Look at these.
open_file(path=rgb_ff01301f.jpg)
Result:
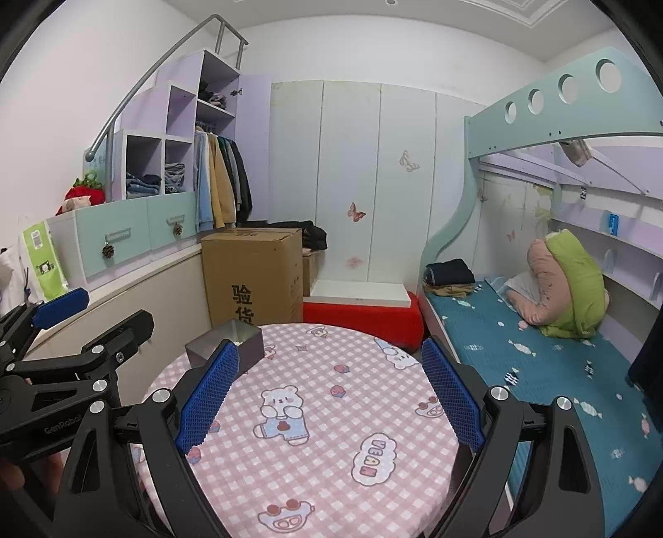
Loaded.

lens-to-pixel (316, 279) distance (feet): 6.2
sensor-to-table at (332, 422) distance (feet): 1.2
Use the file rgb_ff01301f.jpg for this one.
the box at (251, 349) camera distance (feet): 1.6
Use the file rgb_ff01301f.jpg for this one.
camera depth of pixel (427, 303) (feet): 5.0
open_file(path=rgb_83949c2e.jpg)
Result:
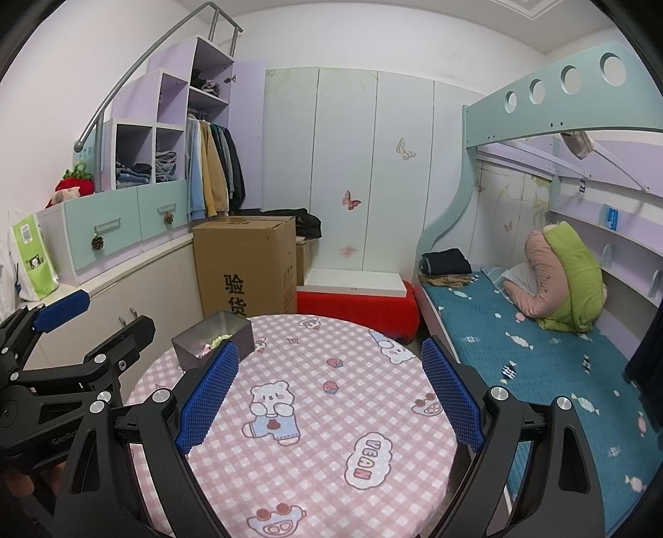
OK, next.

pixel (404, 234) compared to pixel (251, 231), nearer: pixel (251, 231)
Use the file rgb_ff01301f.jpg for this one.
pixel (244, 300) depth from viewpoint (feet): 4.0
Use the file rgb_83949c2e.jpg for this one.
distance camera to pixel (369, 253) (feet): 5.9
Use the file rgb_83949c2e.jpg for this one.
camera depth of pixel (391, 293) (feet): 5.0
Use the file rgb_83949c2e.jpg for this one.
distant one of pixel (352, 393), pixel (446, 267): pixel (446, 267)
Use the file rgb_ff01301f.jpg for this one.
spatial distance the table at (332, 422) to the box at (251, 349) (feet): 0.7
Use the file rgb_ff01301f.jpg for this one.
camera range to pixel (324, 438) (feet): 1.1
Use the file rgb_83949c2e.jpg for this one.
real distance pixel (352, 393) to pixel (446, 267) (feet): 4.3
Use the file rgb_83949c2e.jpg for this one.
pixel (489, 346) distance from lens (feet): 3.0
